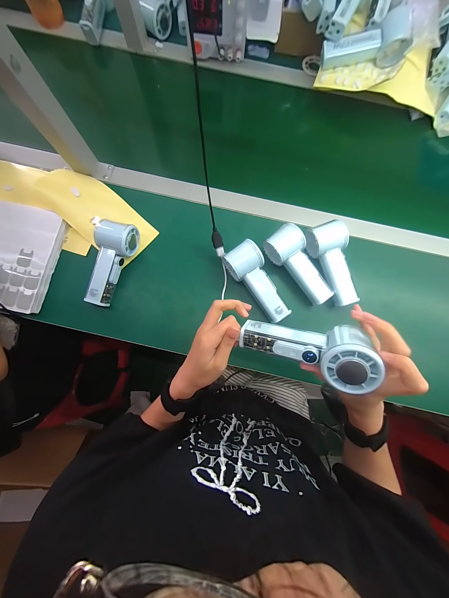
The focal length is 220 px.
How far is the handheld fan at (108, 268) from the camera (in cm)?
38.8
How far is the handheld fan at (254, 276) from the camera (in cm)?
39.5
